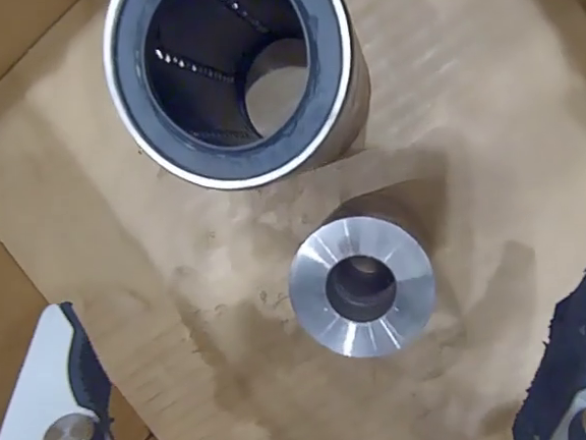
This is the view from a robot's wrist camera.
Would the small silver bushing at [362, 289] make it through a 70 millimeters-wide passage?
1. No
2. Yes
2. Yes
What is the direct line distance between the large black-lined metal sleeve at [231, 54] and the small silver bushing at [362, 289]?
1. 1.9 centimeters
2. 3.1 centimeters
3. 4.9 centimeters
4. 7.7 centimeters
4. 7.7 centimeters
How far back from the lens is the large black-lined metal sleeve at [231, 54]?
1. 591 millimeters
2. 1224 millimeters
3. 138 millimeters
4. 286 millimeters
3. 138 millimeters
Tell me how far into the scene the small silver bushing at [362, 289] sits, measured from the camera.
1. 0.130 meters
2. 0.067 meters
1. 0.130 meters
